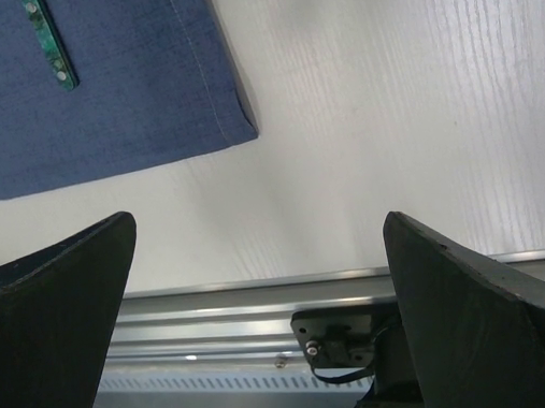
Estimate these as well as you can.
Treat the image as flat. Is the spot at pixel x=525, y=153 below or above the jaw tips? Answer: above
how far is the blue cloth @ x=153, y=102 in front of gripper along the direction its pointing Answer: roughly 13.7 cm
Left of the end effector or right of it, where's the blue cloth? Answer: left
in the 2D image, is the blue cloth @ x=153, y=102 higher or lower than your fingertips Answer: higher
